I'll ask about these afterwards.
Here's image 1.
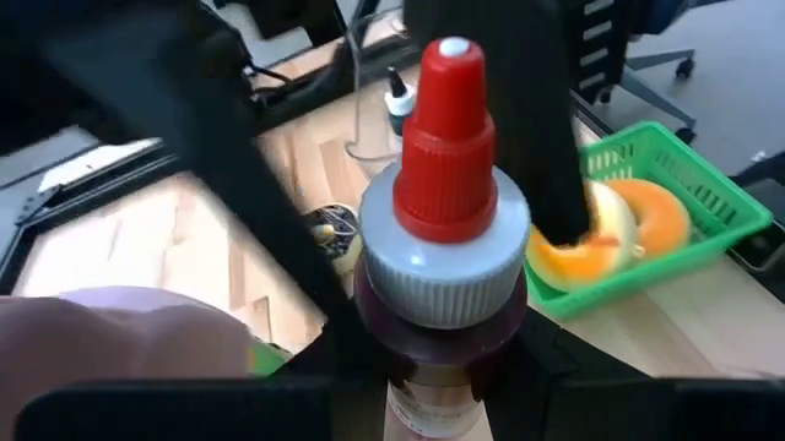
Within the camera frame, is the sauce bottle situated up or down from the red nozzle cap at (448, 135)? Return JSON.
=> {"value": "down"}
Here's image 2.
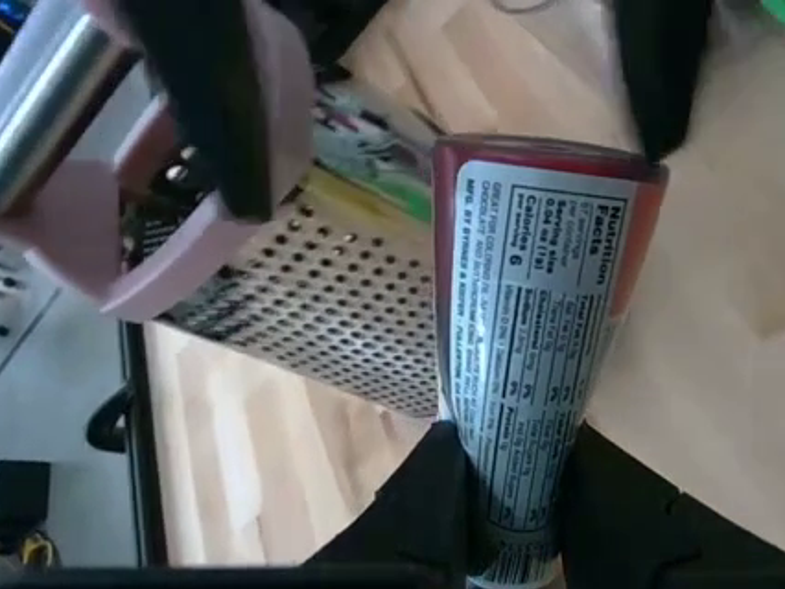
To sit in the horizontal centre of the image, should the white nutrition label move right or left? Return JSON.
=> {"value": "left"}
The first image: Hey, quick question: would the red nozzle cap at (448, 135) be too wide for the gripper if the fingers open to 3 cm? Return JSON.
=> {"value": false}
